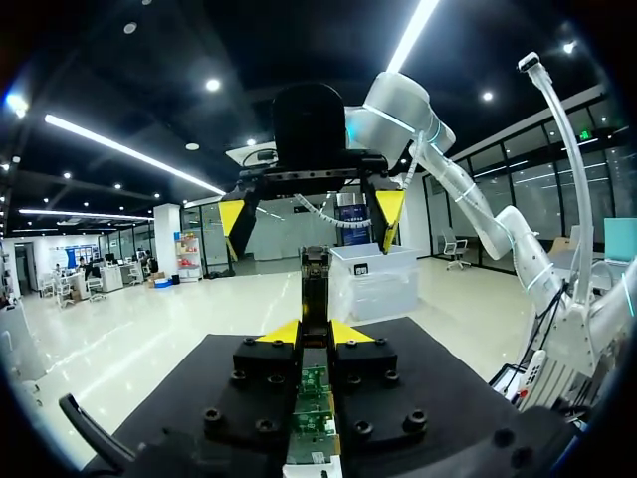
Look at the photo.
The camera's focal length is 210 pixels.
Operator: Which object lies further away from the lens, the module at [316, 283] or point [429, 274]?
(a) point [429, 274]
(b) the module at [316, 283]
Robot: a
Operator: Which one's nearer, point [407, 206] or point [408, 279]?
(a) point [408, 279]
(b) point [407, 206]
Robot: a
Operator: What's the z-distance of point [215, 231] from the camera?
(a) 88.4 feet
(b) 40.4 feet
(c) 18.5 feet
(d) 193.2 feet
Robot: c
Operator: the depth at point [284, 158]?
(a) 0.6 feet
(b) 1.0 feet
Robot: a
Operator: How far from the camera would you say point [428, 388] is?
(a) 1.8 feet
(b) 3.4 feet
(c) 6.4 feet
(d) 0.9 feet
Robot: d
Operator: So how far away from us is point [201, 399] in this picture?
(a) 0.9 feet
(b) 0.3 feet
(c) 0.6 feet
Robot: a
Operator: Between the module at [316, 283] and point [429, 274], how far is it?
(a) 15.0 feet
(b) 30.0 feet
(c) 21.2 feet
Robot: a
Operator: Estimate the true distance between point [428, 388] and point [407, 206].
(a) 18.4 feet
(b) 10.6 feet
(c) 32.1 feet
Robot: a
